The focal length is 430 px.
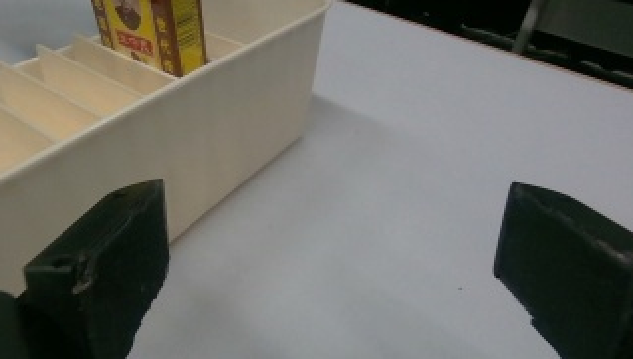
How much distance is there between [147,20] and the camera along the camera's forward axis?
227 mm

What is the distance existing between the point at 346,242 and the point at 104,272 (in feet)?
0.582

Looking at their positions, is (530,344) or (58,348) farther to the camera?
(530,344)

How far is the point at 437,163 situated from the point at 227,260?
15.7 cm

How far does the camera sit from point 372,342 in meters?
0.192

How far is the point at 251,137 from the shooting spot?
0.230m

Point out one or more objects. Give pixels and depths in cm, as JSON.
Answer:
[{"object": "box", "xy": [147, 2], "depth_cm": 22.0}, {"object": "tray wall", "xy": [197, 135], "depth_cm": 18.6}]

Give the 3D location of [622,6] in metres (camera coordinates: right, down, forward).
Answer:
(1.025, -0.581, 1.519)

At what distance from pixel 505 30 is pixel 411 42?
147.1 cm

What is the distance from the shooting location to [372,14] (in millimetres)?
490

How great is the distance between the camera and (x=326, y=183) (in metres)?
0.268

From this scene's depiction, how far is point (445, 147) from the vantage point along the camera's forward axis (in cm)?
30.9

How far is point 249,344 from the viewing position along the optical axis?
18.4cm

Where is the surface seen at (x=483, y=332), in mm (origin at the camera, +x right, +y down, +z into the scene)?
(77, 71, 202)

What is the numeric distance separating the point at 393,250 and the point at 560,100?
24.1cm

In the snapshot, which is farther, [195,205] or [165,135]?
[195,205]

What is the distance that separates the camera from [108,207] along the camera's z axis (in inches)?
3.07

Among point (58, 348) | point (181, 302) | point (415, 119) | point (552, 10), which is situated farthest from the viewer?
point (552, 10)
